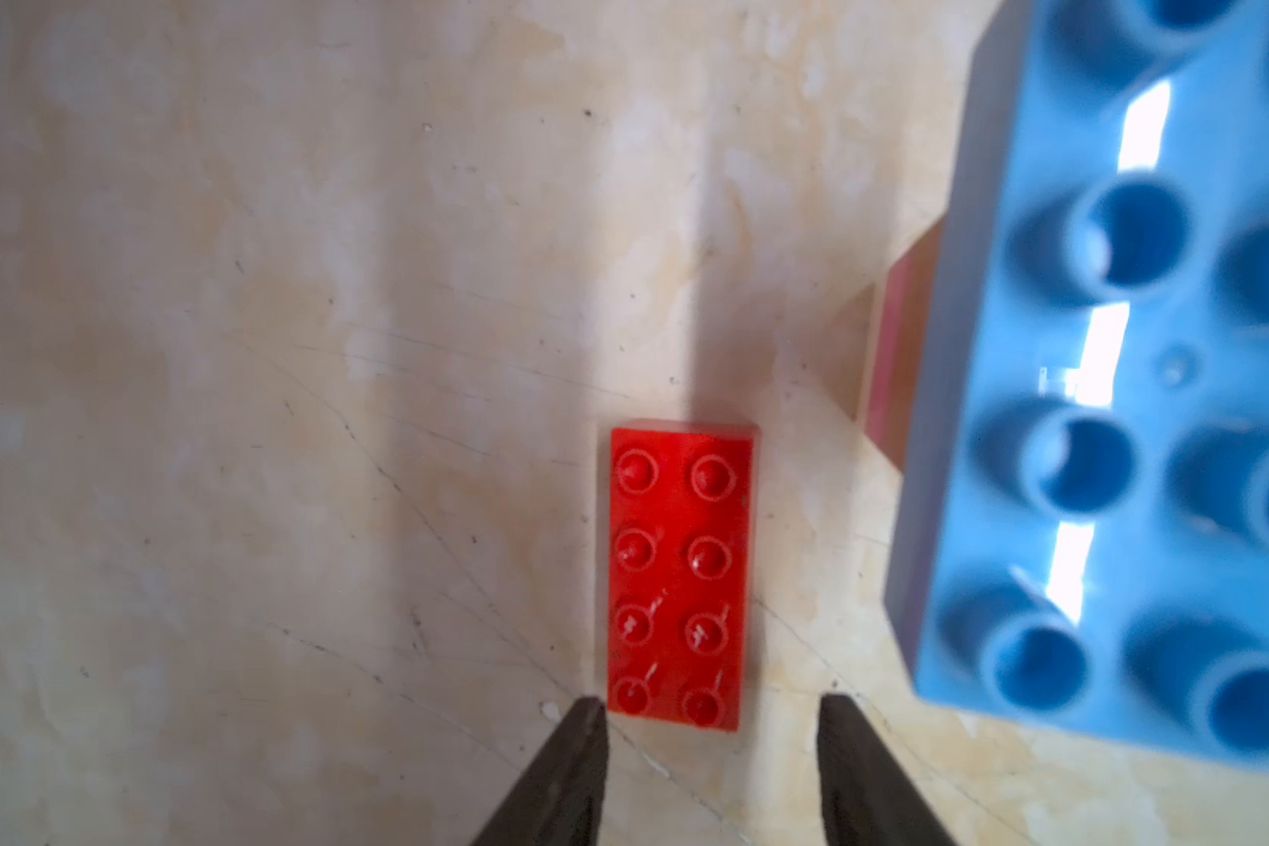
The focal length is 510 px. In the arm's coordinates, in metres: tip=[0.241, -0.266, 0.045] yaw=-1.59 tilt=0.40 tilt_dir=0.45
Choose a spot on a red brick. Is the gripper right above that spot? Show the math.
Red brick: pixel (673, 577)
Where the gripper would land: (724, 668)
Gap right in the picture ~ -0.010 m
Gap up in the picture ~ 0.019 m
Picture right, in the arm's axes = (cos(yaw), sin(yaw)) = (cos(-1.59), sin(-1.59)) = (-0.019, -1.000)
Picture up, in the arm's axes = (-sin(yaw), cos(yaw)) = (1.000, -0.019)
Move = gap right * picture right + gap up * picture up = -0.010 * (-0.019, -1.000) + 0.019 * (1.000, -0.019) = (0.019, 0.010) m
Goal = tip + move = (0.241, -0.266) + (0.019, 0.010) = (0.260, -0.256) m
Distance to move = sqrt(0.019**2 + 0.010**2) = 0.021 m
Lined up (within 0.02 m)? 0.021 >= 0.02, so no
